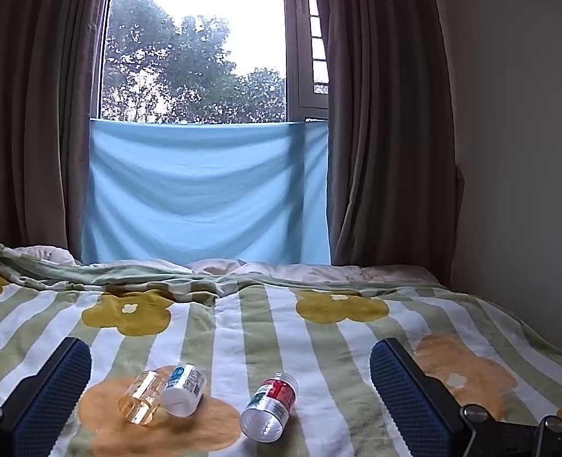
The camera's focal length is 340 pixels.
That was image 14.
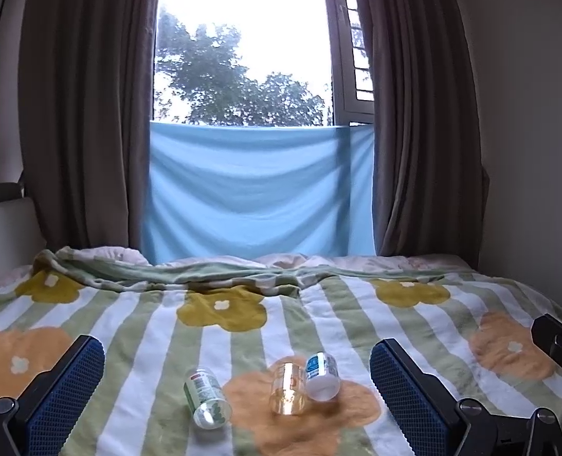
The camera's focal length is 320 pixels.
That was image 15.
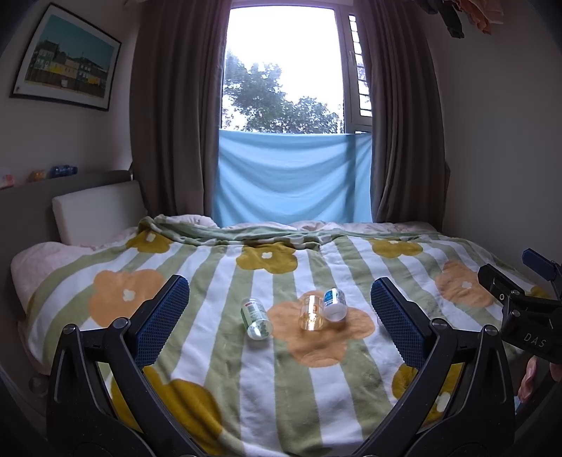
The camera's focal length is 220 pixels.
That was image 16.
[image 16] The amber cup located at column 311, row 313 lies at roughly 0.489 m from the camera.
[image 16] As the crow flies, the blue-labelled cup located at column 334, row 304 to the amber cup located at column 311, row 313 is 0.061 m.
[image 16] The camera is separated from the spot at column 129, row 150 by 1.142 m.
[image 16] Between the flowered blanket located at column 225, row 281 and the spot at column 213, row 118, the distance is 0.926 m.
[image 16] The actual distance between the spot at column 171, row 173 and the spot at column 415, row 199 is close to 1.572 m.
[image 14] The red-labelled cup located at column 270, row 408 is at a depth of 0.417 m.
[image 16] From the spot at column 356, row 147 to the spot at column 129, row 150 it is 1.539 m.
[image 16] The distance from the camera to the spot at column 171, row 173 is 1.144 m.
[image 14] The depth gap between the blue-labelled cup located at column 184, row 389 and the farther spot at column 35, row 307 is 0.240 m.
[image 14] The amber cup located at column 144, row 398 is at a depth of 0.440 m.
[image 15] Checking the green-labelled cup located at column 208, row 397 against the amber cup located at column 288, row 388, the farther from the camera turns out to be the amber cup.
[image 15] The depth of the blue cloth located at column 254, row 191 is 1.391 m.
